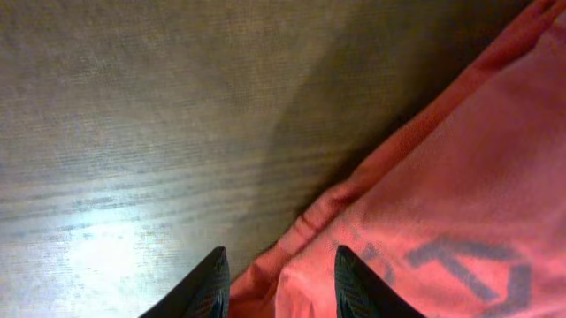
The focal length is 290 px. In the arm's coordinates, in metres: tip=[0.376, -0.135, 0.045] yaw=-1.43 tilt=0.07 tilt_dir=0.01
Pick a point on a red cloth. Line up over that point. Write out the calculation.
Red cloth: at (453, 175)
Where the gripper would land: (281, 185)
Error right in the image ~ 0.068 m
Error up in the image ~ 0.019 m
Image right, in the arm's axes = (cos(yaw), sin(yaw)) = (cos(-1.43), sin(-1.43)) = (0.140, -0.990)
Image up, in the arm's axes = (-sin(yaw), cos(yaw)) = (0.990, 0.140)
Move = error right * image right + error up * image up = 0.068 * (0.140, -0.990) + 0.019 * (0.990, 0.140) = (0.028, -0.065) m
New position = tip + move = (0.376, -0.135) + (0.028, -0.065) = (0.404, -0.200) m
Length of the move = sqrt(0.028**2 + (-0.065)**2) = 0.071 m
Lined up before the move (within 0.02 m)? 0.071 >= 0.02, so no
